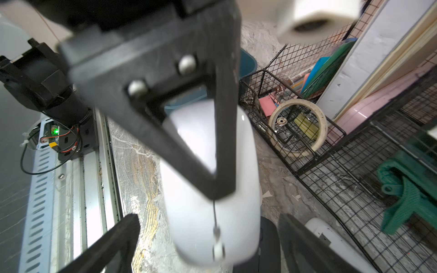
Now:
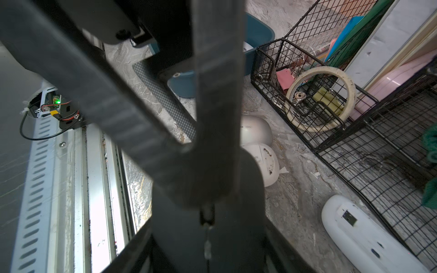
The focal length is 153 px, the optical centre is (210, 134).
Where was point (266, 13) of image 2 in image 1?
[252, 36]
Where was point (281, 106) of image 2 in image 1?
[265, 131]
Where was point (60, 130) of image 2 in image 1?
[59, 162]
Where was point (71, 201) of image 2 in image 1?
[70, 233]
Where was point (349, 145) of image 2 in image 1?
[327, 167]
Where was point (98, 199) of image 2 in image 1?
[95, 229]
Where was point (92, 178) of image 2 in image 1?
[90, 208]
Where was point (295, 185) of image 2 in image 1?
[277, 209]
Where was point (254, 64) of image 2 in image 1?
[240, 92]
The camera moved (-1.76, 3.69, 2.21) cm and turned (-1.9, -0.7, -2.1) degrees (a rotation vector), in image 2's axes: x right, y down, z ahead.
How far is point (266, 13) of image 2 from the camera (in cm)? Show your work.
In image 1: (252, 36)
Lens distortion: small, but non-square pixels can throw off triangulation
Depth by eye ≈ 50.7 cm
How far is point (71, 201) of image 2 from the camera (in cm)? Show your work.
In image 1: (70, 233)
Lens distortion: small, but non-square pixels can throw off triangulation
Depth by eye ≈ 22.2 cm
